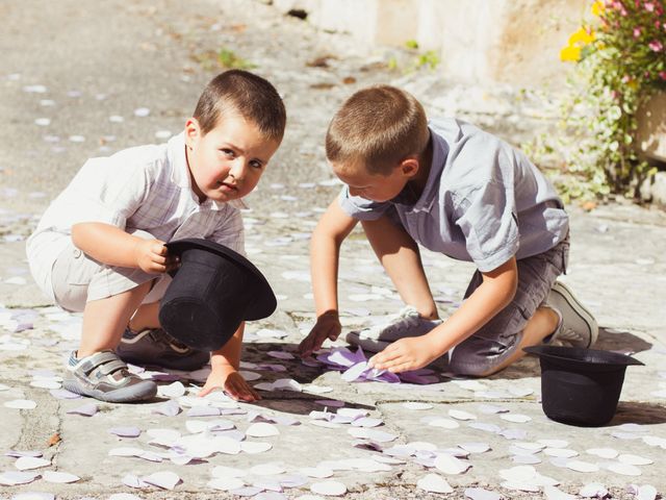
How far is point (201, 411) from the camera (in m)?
5.302
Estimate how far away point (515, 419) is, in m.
5.610
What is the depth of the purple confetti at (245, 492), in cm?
437.4
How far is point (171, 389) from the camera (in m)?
5.661
